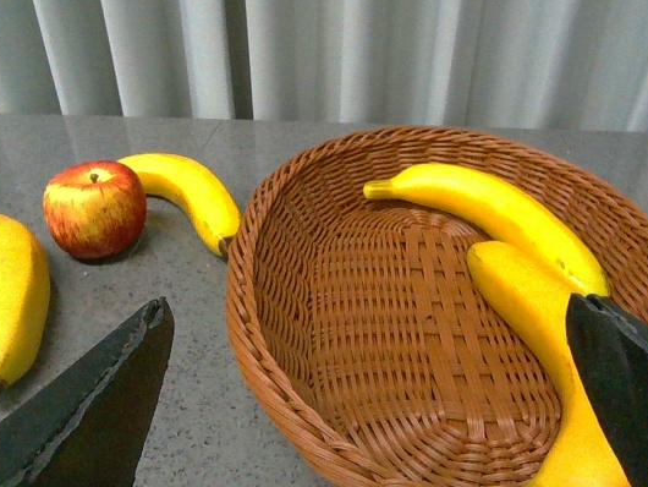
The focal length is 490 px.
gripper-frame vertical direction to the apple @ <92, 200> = down
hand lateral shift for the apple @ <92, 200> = left 0.167 m
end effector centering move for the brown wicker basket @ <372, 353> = right 0.025 m, then down 0.150 m
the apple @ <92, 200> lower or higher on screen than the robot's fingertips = higher
